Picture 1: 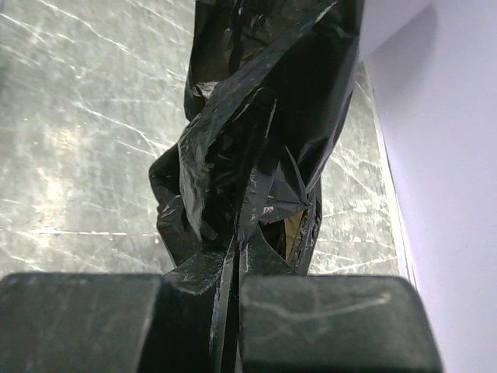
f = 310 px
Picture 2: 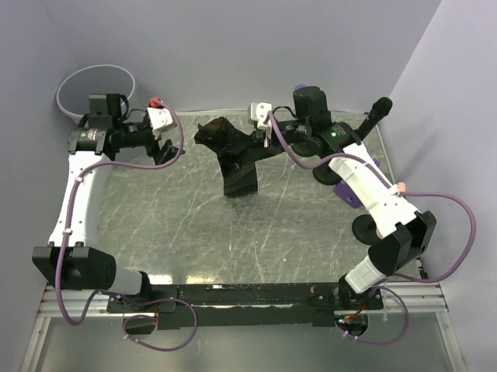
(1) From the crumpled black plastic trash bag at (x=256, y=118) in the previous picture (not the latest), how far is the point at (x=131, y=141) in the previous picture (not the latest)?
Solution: Approximately 42.1cm.
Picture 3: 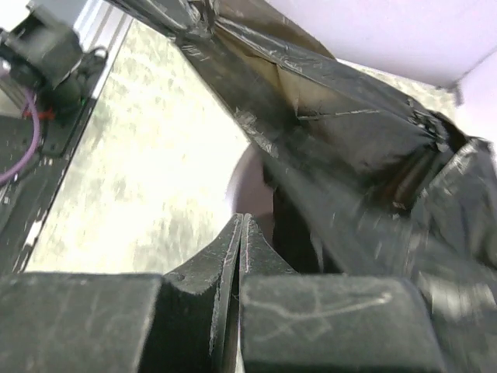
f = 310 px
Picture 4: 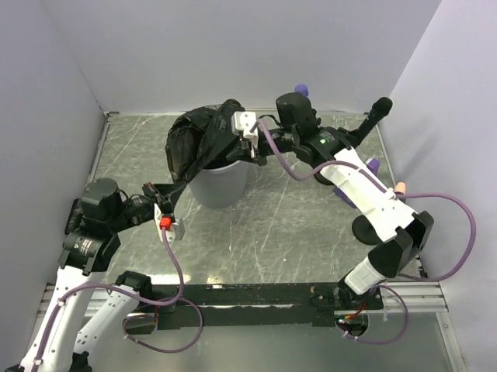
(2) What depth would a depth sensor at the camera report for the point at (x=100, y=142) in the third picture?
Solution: Somewhere near 48.8cm.
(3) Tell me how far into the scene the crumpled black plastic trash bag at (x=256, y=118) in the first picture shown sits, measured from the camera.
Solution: The depth is 10.5cm.
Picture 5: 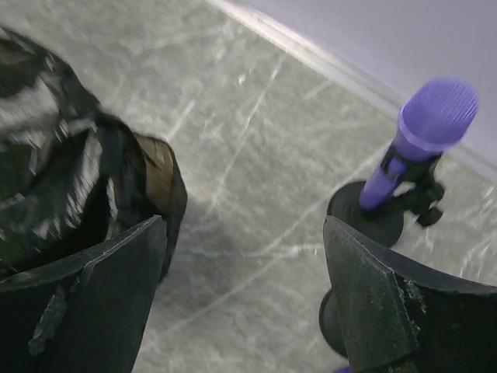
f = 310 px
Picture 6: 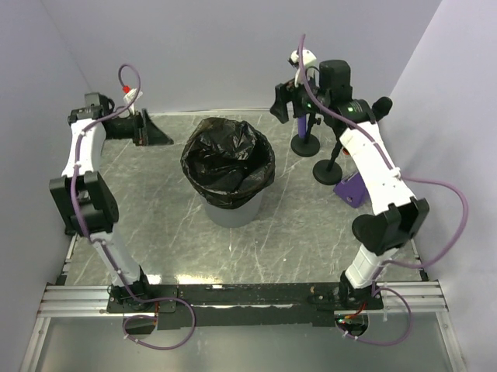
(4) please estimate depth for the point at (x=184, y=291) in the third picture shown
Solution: Maybe 4.2cm.
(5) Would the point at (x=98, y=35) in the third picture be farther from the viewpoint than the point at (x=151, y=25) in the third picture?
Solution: yes
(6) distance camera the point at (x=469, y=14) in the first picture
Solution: Roughly 52.4cm from the viewpoint.
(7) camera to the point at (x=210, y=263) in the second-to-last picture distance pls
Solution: 45.2cm or so.
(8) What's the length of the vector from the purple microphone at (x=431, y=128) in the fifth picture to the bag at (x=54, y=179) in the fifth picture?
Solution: Around 25.8cm, point to point.
